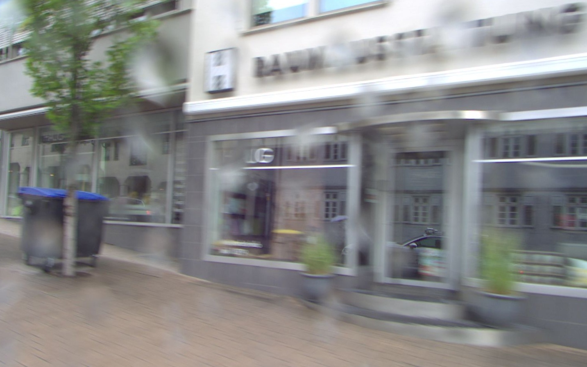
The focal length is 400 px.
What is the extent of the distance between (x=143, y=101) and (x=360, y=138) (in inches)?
174

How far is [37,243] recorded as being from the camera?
6.27m

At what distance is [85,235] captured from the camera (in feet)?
22.0

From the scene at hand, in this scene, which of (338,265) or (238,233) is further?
(238,233)

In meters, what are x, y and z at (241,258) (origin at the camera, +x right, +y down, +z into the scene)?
(-0.91, 1.26, 6.99)

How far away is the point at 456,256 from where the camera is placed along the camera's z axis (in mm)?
6323

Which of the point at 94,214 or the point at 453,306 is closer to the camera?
the point at 453,306

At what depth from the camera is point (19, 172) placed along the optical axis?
12768 mm

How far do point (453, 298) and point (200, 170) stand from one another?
182 inches

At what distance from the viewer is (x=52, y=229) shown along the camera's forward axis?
6240mm

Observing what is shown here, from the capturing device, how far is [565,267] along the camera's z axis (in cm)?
643

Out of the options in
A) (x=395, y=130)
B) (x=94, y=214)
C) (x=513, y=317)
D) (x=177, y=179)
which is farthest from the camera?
(x=177, y=179)

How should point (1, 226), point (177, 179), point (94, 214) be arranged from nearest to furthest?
point (94, 214)
point (177, 179)
point (1, 226)

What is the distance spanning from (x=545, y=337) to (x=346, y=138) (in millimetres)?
3617

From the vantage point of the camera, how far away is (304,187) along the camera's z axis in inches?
297

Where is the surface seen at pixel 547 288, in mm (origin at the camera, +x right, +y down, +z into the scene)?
(3064, 1234, 5064)

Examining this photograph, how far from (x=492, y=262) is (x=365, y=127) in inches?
90.8

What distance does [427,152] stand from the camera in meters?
6.76

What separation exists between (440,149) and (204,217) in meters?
4.10

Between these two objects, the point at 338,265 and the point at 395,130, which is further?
the point at 338,265

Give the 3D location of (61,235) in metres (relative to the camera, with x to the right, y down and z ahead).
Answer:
(-3.81, 0.82, 6.32)

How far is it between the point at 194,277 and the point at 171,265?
49.0 inches

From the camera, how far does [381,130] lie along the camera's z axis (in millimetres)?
6020
